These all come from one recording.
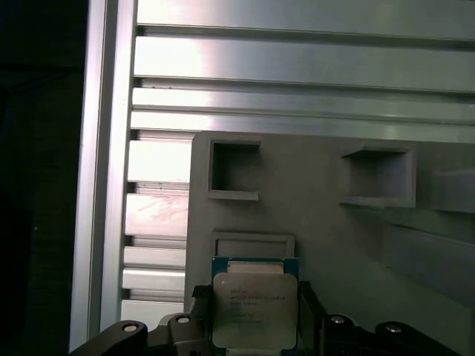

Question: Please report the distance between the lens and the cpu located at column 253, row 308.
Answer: 14.7 centimetres

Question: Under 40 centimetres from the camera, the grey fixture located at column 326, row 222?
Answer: Yes

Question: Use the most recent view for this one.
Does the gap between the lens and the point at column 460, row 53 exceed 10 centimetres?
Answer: Yes

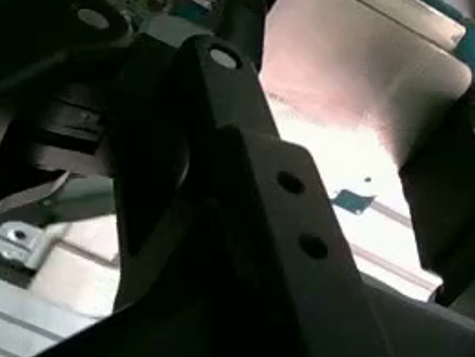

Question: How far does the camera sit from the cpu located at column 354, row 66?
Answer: 13.8 centimetres

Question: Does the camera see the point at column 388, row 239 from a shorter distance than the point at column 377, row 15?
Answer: No

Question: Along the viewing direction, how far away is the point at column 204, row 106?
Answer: 9.6 centimetres

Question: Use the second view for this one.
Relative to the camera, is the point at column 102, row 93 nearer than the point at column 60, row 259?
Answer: Yes

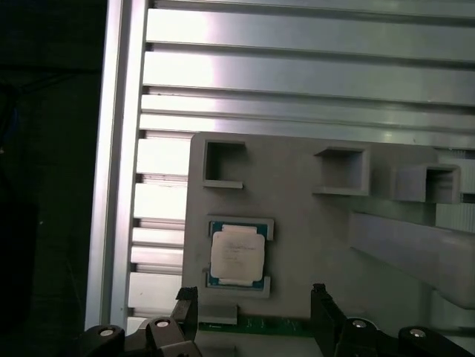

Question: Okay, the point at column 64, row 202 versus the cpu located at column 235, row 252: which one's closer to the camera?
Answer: The cpu located at column 235, row 252

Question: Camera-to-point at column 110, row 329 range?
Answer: 10.0 centimetres

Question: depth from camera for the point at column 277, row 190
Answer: 25.6 centimetres

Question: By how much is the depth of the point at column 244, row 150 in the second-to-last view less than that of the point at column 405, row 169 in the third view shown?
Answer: 15.1 centimetres

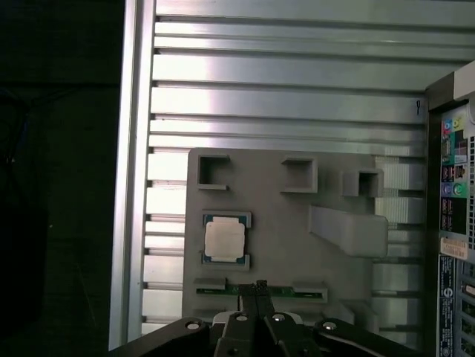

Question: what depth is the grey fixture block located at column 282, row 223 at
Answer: 34.0 centimetres

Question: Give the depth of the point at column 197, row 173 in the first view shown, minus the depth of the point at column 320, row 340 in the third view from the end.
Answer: 14.7 centimetres

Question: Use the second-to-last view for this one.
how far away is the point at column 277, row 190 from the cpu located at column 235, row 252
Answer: 6.3 centimetres

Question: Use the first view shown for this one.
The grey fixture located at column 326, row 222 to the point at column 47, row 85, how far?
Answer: 120.5 centimetres

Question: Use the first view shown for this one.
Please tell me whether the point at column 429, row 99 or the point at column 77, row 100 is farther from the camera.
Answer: The point at column 77, row 100

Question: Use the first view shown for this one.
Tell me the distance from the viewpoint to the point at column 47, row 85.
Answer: 106.9 centimetres

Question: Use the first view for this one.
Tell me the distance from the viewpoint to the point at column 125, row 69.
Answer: 22.2 centimetres

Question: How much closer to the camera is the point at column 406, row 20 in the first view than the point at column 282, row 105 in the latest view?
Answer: 12.9 centimetres

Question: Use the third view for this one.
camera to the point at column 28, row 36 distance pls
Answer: 110.8 centimetres

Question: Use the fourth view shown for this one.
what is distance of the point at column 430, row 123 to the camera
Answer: 33.3 centimetres

